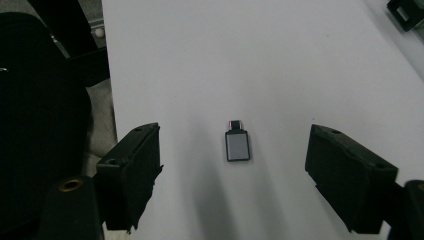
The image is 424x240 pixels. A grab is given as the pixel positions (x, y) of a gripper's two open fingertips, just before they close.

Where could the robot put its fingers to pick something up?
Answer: [[208, 142], [264, 138]]

